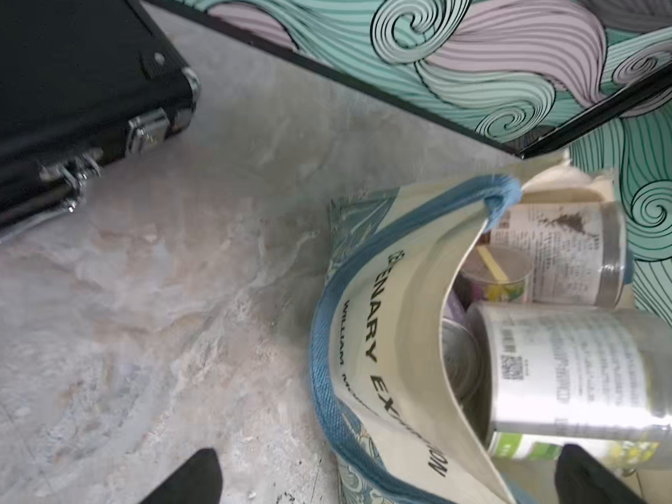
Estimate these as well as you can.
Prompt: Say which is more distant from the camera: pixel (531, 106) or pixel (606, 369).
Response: pixel (531, 106)

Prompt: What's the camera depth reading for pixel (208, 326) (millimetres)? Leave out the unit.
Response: 288

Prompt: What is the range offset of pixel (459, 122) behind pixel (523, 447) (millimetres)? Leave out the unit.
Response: 488

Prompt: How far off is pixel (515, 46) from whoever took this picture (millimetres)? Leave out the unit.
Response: 496

